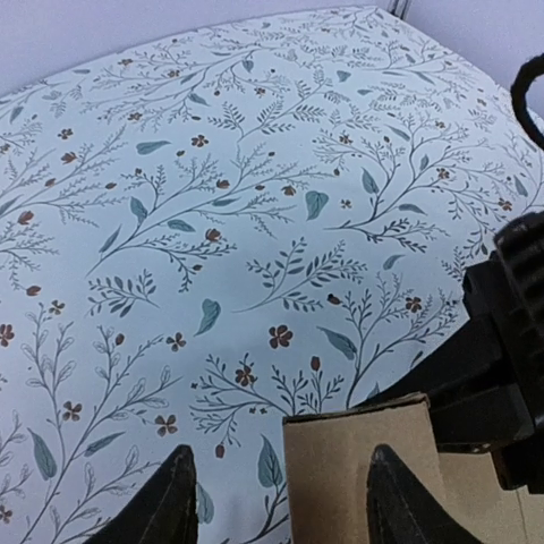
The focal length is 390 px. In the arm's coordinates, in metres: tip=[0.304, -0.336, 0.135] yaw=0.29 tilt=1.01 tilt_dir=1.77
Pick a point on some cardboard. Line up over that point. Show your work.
Cardboard: at (329, 447)
Where the gripper would land: (253, 476)
Error right in the image ≈ 0.018 m
Error up in the image ≈ 0.007 m
Image right, in the arm's axes = (cos(yaw), sin(yaw)) = (cos(0.29), sin(0.29)) = (0.958, 0.286)
Image up, in the arm's axes = (-sin(yaw), cos(yaw)) = (-0.286, 0.958)
Move = error right * image right + error up * image up = 0.018 * (0.958, 0.286) + 0.007 * (-0.286, 0.958) = (0.015, 0.012) m
Goal = tip + move = (0.304, -0.336) + (0.015, 0.012) = (0.319, -0.324) m
Distance to move = sqrt(0.015^2 + 0.012^2) = 0.019 m
Lined up before moving (within 0.02 m)? 0.019 < 0.02, so yes
